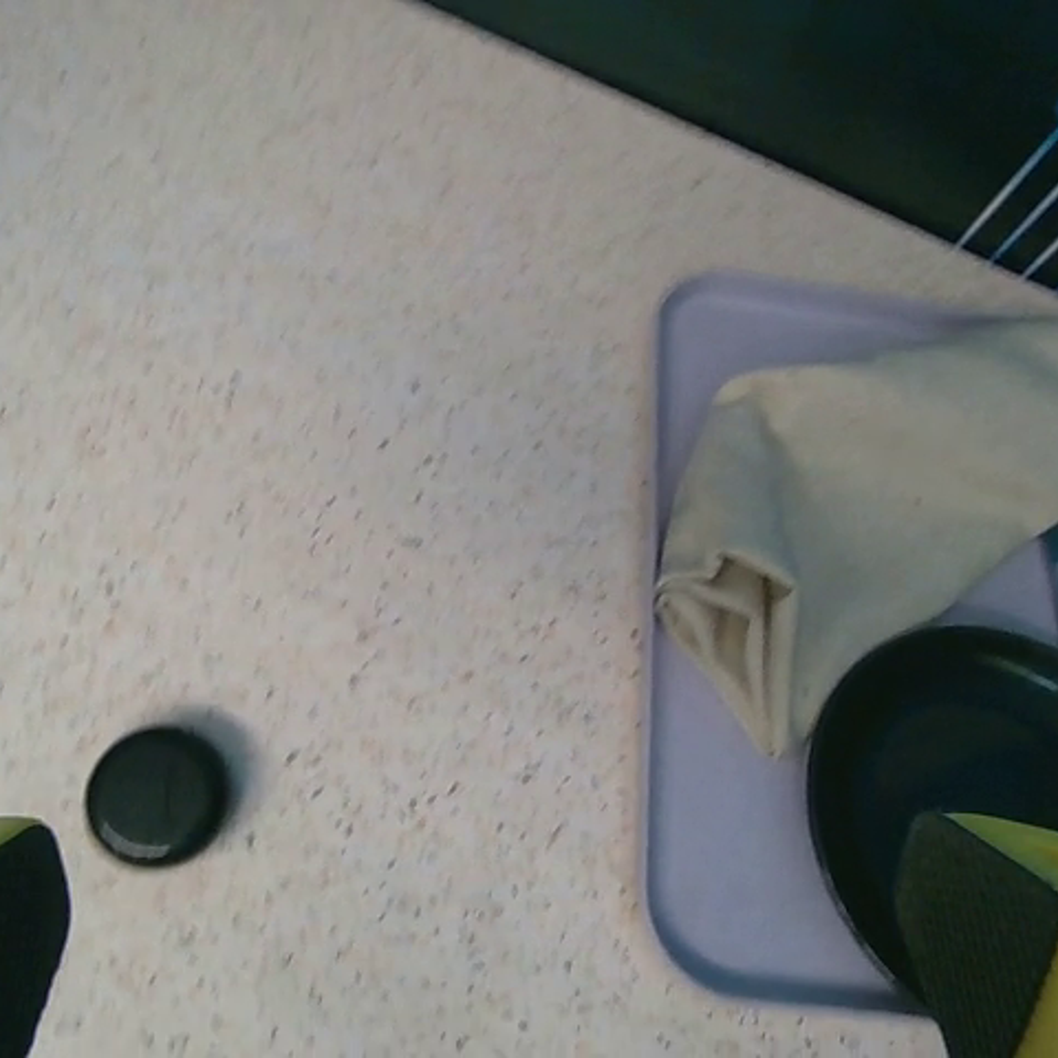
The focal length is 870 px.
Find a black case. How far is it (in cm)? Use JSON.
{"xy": [162, 796], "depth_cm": 29.2}
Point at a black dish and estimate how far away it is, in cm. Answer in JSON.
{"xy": [995, 794], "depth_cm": 32.2}
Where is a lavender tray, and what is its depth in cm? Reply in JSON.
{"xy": [752, 772], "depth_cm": 32.7}
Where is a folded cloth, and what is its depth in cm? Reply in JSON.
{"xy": [860, 505], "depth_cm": 35.2}
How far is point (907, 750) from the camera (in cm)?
32.5
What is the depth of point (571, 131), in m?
0.450
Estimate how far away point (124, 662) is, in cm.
32.5
